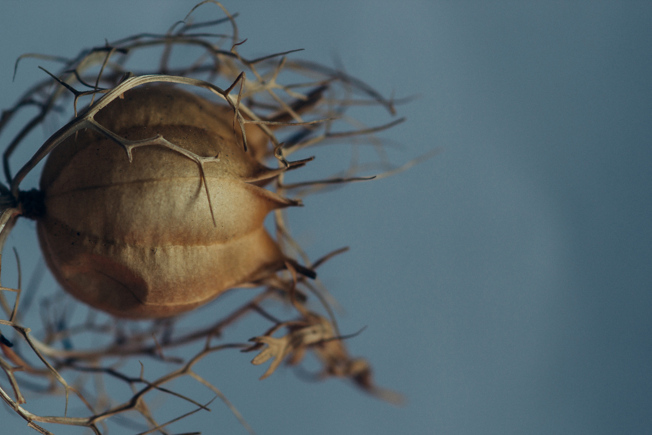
- How broad is the nigella seed pod at (158, 207)? Reply in plain English.
- Width-wise, the nigella seed pod at (158, 207) comes in at 20 mm.
- the depth at the nigella seed pod at (158, 207)? Reply in plain English.
- The camera depth at the nigella seed pod at (158, 207) is 67 mm.
